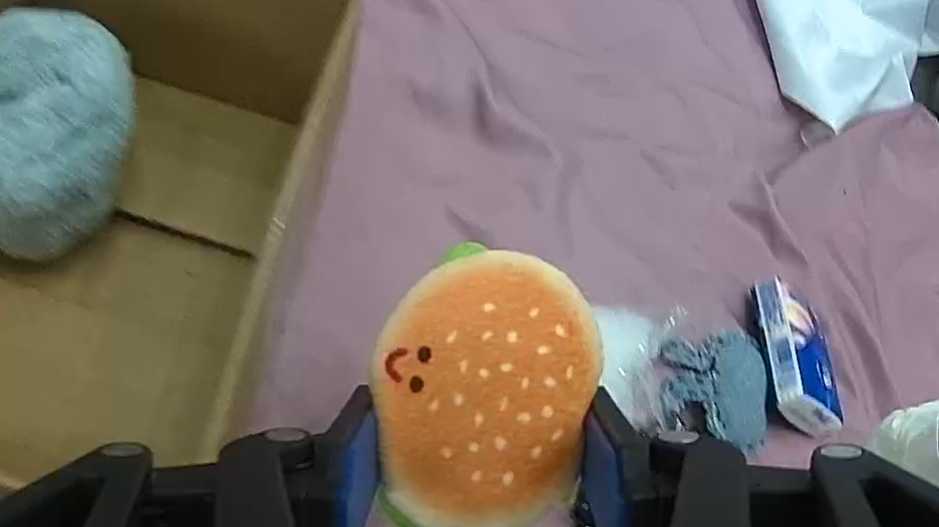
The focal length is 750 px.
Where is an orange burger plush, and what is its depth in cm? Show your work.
Pixel: (489, 390)
Edge pixels: (370, 369), (583, 421)
Size in the image = √((583 - 370)² + (421 - 369)²) = 219 px
True size ≈ 3.9 cm
Depth = focal length × true size / size in the image = 750 × 3.9 / 219 = 13.4 cm
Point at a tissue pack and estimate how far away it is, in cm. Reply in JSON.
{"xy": [795, 365], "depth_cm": 32.9}
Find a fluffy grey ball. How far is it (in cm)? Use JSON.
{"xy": [32, 149], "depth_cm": 21.3}
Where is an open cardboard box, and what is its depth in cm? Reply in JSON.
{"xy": [293, 179], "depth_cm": 21.4}
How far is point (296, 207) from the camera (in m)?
0.233
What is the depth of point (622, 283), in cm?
35.5
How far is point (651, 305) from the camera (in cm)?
35.4
